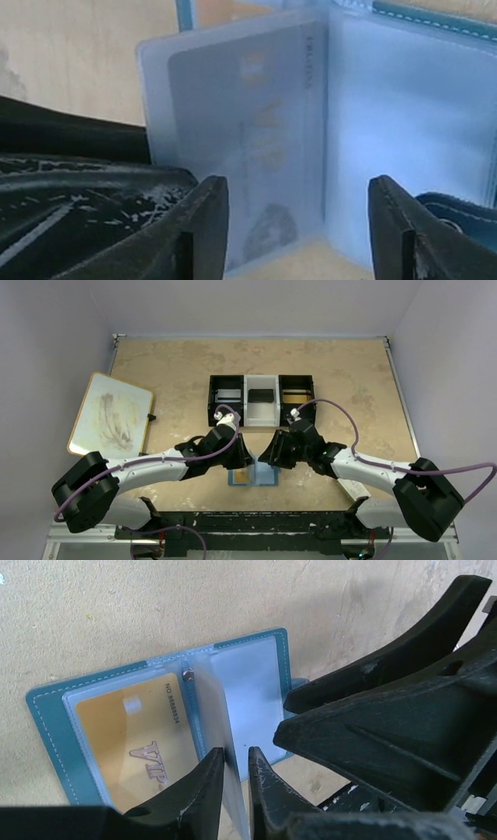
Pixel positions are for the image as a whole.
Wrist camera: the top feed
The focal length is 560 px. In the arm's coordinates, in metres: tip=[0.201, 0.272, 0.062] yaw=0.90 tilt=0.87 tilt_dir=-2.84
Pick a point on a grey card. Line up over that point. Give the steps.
Grey card: at (250, 119)
Where the gripper would land: (391, 135)
Error right in the image ≈ -0.035 m
Error up in the image ≈ 0.003 m
Image right, in the arm's axes = (cos(yaw), sin(yaw)) = (cos(0.90), sin(0.90)) = (0.622, 0.783)
Image up, in the arm's axes = (-sin(yaw), cos(yaw)) = (-0.783, 0.622)
Move = error right * image right + error up * image up = -0.035 * (0.622, 0.783) + 0.003 * (-0.783, 0.622) = (-0.024, -0.026) m
Target = tip + move = (0.201, 0.272) + (-0.024, -0.026) = (0.177, 0.246) m
Length of the move = sqrt((-0.024)^2 + (-0.026)^2) = 0.035 m
Lined up before moving (within 0.02 m)? 0.035 >= 0.02, so no
